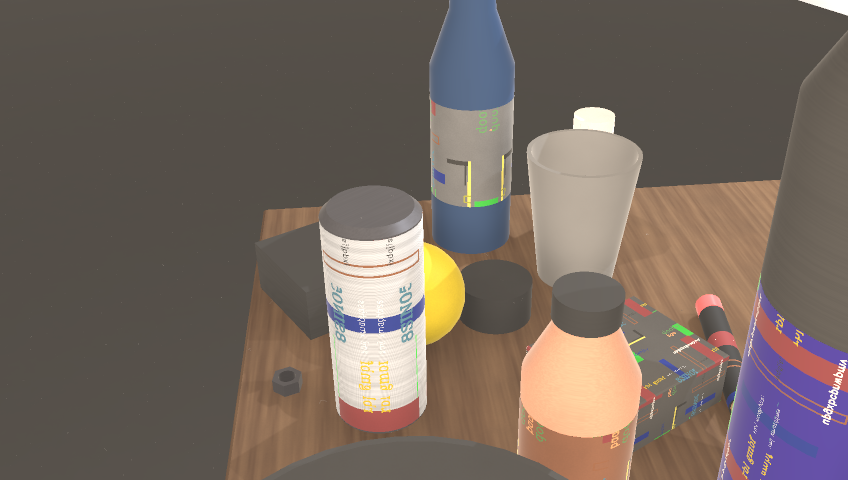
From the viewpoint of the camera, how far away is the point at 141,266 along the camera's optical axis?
221.2 cm

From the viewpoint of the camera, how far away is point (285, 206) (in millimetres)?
2470

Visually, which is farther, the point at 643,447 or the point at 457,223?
the point at 457,223

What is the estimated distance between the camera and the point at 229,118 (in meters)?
3.025

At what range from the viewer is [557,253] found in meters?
0.597

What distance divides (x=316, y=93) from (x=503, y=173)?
2.660 metres

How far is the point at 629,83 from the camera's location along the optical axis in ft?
10.616

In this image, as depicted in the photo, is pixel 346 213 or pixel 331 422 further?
pixel 331 422

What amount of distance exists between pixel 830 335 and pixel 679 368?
18.3 centimetres

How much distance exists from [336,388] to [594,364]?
180 mm

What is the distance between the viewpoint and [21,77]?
11.211ft

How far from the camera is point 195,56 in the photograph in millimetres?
3591

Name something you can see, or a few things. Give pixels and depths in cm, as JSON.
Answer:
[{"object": "nut", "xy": [287, 381], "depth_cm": 53.5}, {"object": "cup", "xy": [578, 203], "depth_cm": 56.6}]

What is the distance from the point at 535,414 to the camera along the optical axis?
0.379 metres

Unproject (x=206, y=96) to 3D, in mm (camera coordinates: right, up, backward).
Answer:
(-794, 524, -3206)

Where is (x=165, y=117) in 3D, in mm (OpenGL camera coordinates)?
(-896, 425, -3043)

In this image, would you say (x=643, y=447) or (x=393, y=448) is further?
(x=643, y=447)

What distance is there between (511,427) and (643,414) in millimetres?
75
